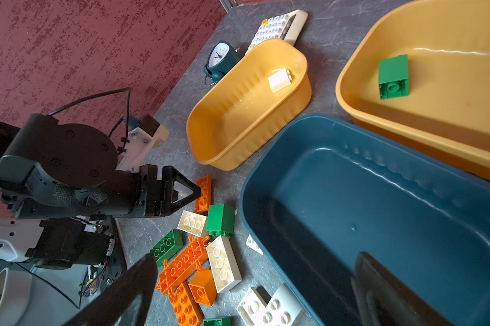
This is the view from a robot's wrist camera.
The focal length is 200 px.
- Could a small leftward step, from the camera's view, help line the gripper up with the white block at (220,252)?
- Yes
- Relative to the gripper in the camera image, which side does the white block at (220,252) occupy, left or right?
- Left
